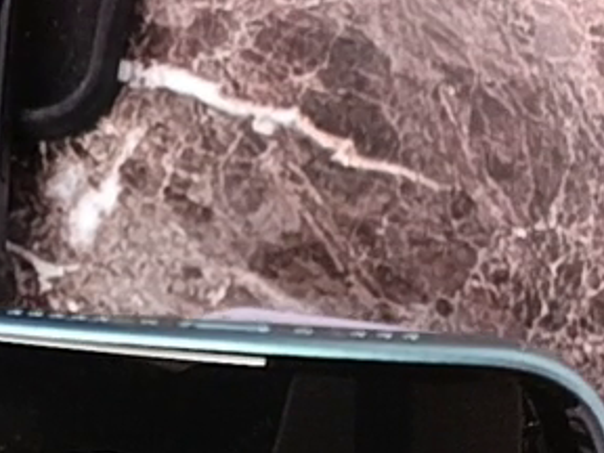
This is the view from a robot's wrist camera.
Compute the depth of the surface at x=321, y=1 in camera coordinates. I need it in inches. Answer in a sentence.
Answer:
The surface at x=321, y=1 is at a depth of 6 inches.
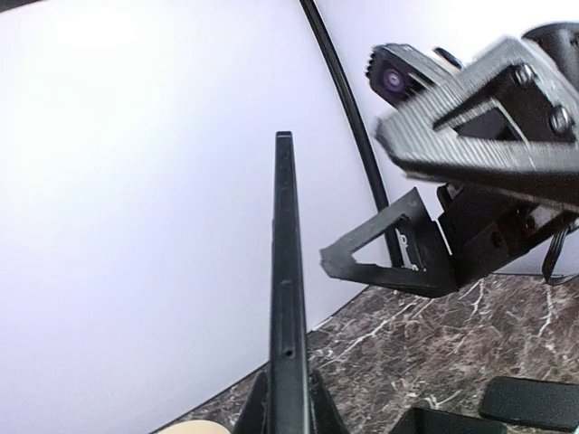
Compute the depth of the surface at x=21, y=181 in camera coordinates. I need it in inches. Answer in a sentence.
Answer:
The surface at x=21, y=181 is at a depth of 17 inches.
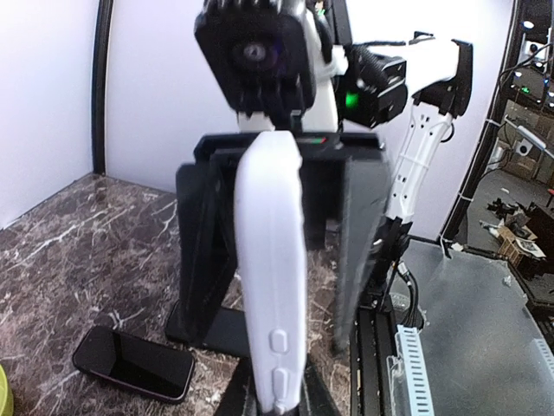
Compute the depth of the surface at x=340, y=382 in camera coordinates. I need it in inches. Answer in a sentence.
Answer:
The surface at x=340, y=382 is at a depth of 14 inches.
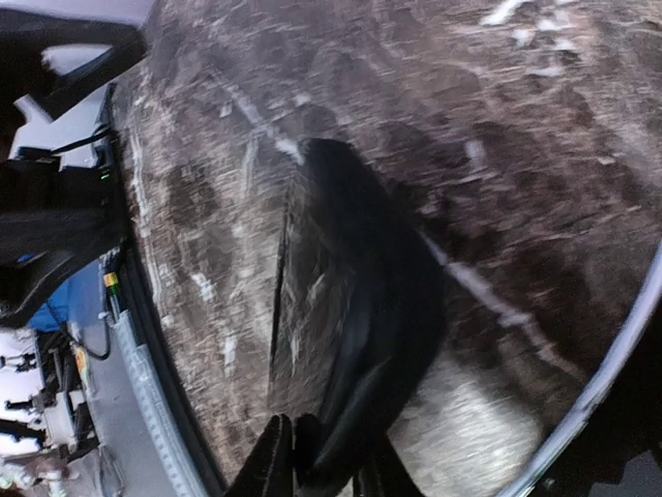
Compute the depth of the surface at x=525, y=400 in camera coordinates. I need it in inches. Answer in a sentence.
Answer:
The surface at x=525, y=400 is at a depth of 4 inches.
